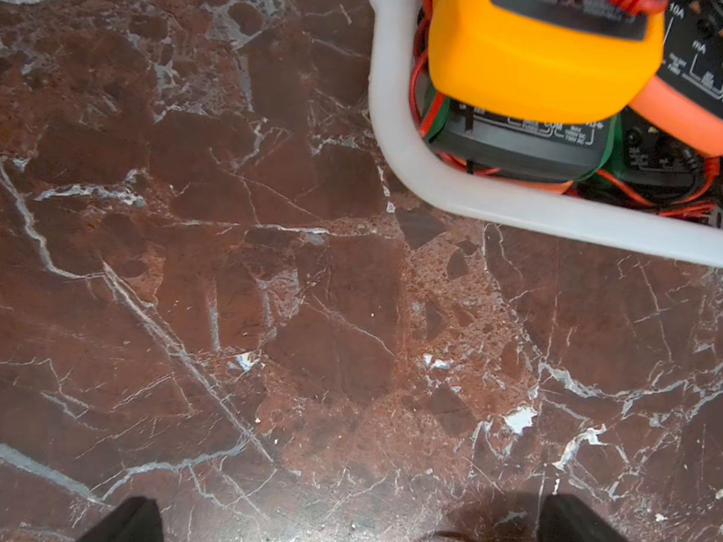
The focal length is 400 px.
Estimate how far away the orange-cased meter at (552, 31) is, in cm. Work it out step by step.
Physical span ≈ 6.5 cm
Edges: (431, 18), (662, 43)
Span in pixels = √((662 − 431)² + (43 − 18)²) = 232 px
Depth = focal length × physical span / span in pixels = 400 × 6.5 / 232 = 11.2 cm
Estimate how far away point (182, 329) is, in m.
0.223
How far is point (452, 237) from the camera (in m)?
0.247
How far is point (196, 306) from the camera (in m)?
0.224
